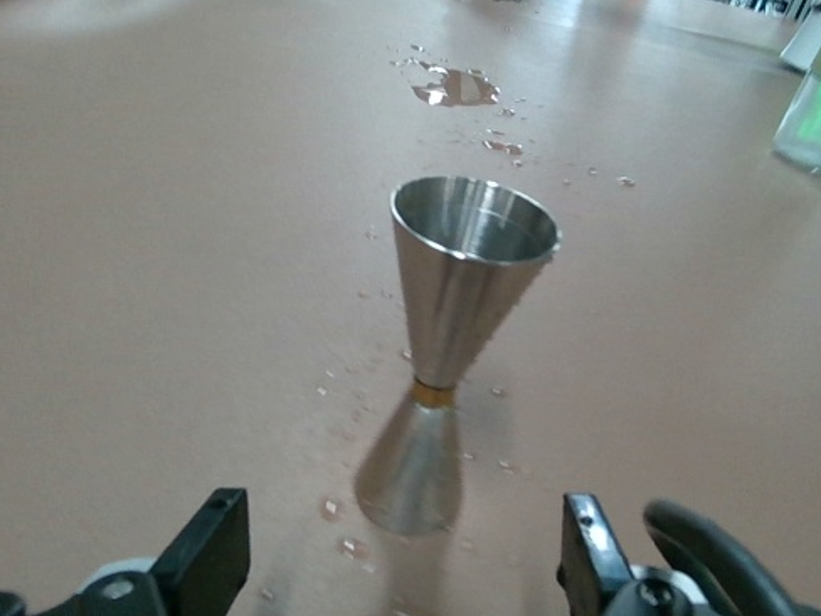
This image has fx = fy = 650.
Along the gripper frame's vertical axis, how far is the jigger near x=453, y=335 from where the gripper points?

up: 4.7 cm

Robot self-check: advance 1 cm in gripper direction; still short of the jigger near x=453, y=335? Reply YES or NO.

YES

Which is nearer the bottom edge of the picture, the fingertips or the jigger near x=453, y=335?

the fingertips

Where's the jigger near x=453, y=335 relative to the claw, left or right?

right

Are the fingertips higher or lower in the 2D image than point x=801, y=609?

higher

